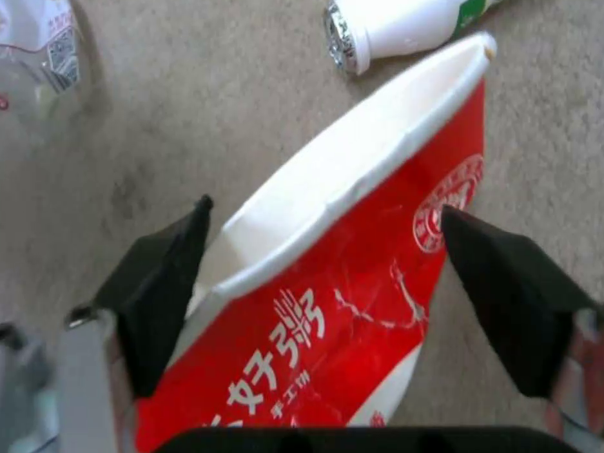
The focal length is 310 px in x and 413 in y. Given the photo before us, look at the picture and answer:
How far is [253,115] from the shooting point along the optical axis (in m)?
0.192

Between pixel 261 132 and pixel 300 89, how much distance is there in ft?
0.100

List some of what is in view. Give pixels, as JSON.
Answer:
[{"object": "crushed red-and-white paper cup", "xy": [356, 265]}]

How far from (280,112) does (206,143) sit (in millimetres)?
49

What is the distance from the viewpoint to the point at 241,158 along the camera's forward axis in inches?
7.40

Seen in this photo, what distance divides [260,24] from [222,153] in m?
0.068

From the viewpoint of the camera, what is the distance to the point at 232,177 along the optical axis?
0.612 ft

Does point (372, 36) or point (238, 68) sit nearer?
point (372, 36)

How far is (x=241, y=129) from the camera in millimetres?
192

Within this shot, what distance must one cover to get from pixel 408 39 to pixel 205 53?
0.131 meters

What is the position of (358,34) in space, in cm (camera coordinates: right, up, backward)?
(2.5, 6.4, -13.9)

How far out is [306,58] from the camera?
190 mm

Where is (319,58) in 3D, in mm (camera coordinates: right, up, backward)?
(10, 76, -188)

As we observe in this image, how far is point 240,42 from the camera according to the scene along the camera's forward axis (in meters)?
0.202

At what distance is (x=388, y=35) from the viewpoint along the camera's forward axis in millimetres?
141

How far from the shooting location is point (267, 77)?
0.637 feet

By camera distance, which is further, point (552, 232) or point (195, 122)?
point (195, 122)
